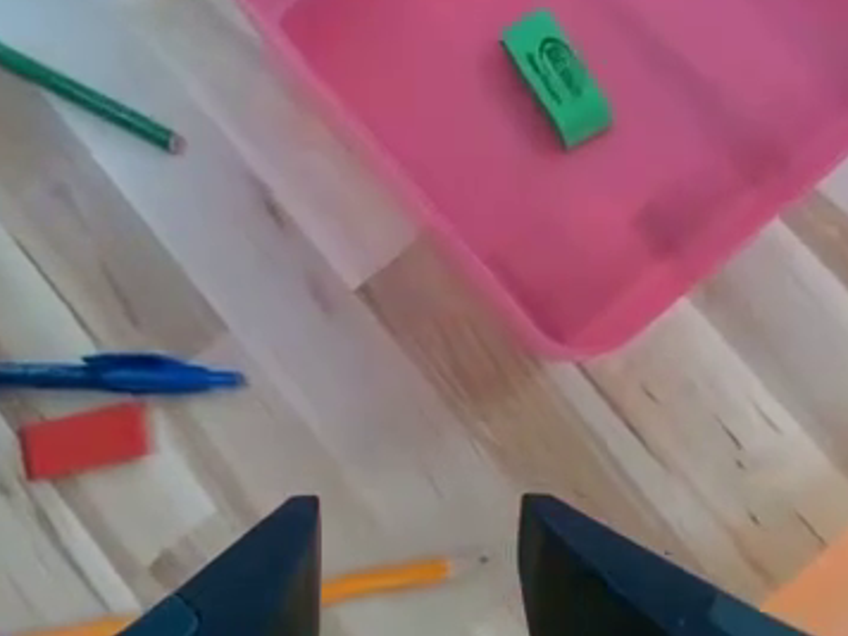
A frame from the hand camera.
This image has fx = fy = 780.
(1) You're looking through the wrist camera. How would you move to aim straight at the orange pencil at 384,582 (metres)?
Solution: Needs 0.001 metres to the left and 0.102 metres down to point at the orange pencil at 384,582.
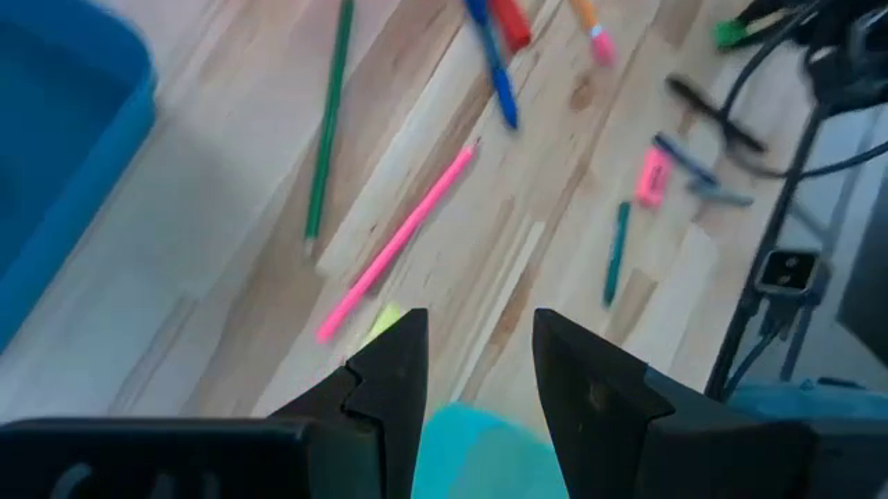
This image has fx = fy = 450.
(2) You're looking through the wrist camera. How would you move to aim straight at the green pencil at 326,118 (metres)?
Solution: Needs 0.087 metres to the left and 0.039 metres up to point at the green pencil at 326,118.
